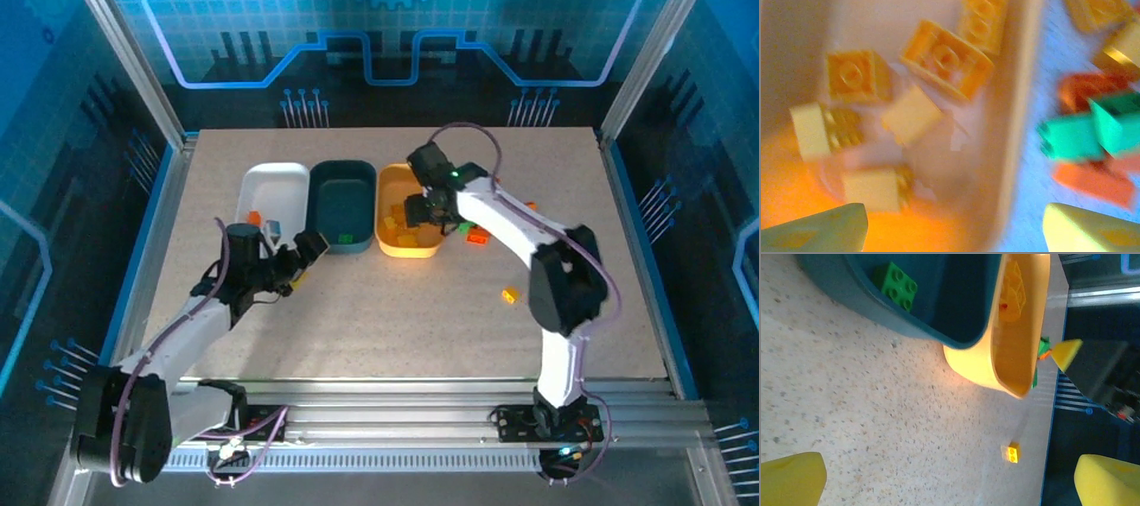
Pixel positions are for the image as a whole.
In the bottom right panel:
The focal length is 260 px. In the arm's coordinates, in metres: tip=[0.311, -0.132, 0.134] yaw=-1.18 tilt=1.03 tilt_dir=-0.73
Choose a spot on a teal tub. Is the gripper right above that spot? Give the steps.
Teal tub: pixel (835, 269)
Where the gripper would land: (790, 416)
Gap right in the image ≈ 0.003 m
Gap up in the image ≈ 0.083 m
Image right, in the arm's axes = (cos(yaw), sin(yaw)) = (cos(-1.18), sin(-1.18)) = (0.381, -0.925)
Image up, in the arm's axes = (-sin(yaw), cos(yaw)) = (0.925, 0.381)
Move = gap right × image right + gap up × image up = 0.003 × (0.381, -0.925) + 0.083 × (0.925, 0.381) = (0.078, 0.029) m
Target = tip + move = (0.311, -0.132) + (0.078, 0.029) = (0.389, -0.103) m
Distance to move = √(0.078² + 0.029²) = 0.083 m
Lined up (within 0.02 m)? 0.083 ≥ 0.02, so no
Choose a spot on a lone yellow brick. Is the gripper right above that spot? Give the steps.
Lone yellow brick: pixel (1011, 452)
Where the gripper would land: (790, 416)
Gap right in the image ≈ 0.379 m
Gap up in the image ≈ -0.149 m
Image right, in the arm's axes = (cos(yaw), sin(yaw)) = (cos(-1.18), sin(-1.18)) = (0.381, -0.925)
Image up, in the arm's axes = (-sin(yaw), cos(yaw)) = (0.925, 0.381)
Move = gap right × image right + gap up × image up = 0.379 × (0.381, -0.925) + (-0.149) × (0.925, 0.381) = (0.007, -0.407) m
Target = tip + move = (0.311, -0.132) + (0.007, -0.407) = (0.318, -0.539) m
Distance to move = √(0.007² + (-0.407)²) = 0.407 m
Lined up (within 0.02 m)? 0.407 ≥ 0.02, so no
